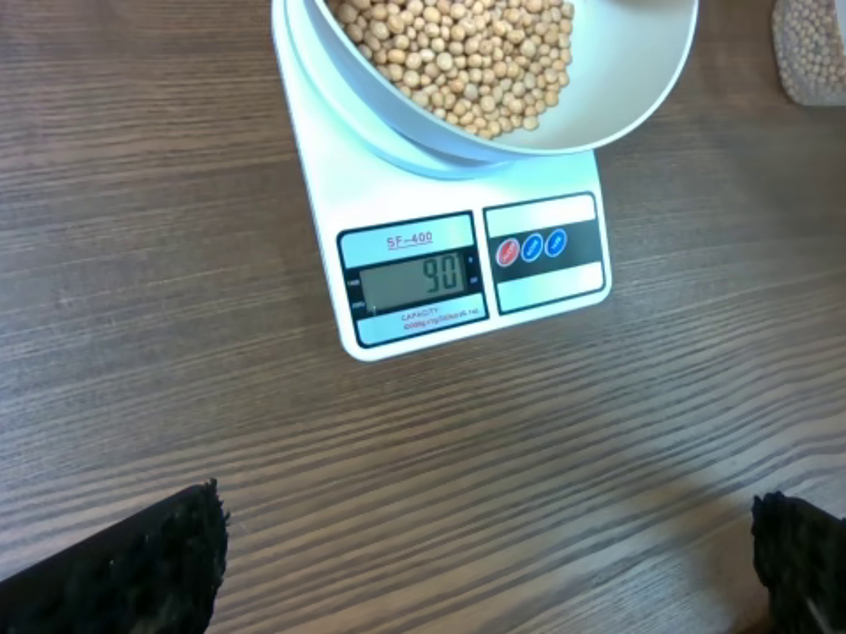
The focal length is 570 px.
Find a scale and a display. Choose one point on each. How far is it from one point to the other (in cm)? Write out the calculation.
Scale: at (464, 240), depth ≈ 28.2 cm
Display: at (418, 280), depth ≈ 27.4 cm
Gap in the image plane ≈ 3.0 cm
Depth gap = 28.2 − 27.4 = 0.8 cm
Straight-line distance = √(gap in the image plane² + depth gap²) = √(3.0² + 0.8²) = 3.1 cm
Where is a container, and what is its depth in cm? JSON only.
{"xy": [838, 73], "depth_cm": 35.5}
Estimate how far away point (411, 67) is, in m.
0.242
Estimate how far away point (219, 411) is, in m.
0.255
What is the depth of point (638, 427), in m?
0.347
